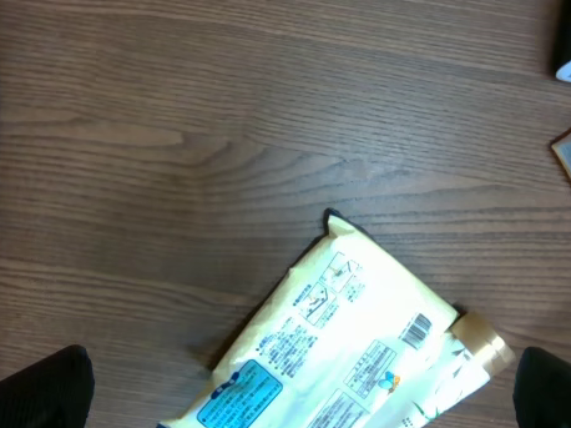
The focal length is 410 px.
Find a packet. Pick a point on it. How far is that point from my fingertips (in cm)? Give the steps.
Where the fingertips would meet: pixel (292, 369), depth ≈ 9.5 cm
Packet: pixel (343, 336), depth ≈ 31.4 cm
Ahead = object depth - fingertip depth = 31.4 - 9.5 = 21.9 cm
Right of the fingertips ≈ 3.7 cm
Down from the fingertips ≈ 5.2 cm
Total distance = √(ahead² + right² + down²) = √(21.9² + 3.7² + 5.2²) = 22.8 cm
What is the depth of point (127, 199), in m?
0.328
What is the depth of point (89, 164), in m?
0.325
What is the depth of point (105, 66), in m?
0.320
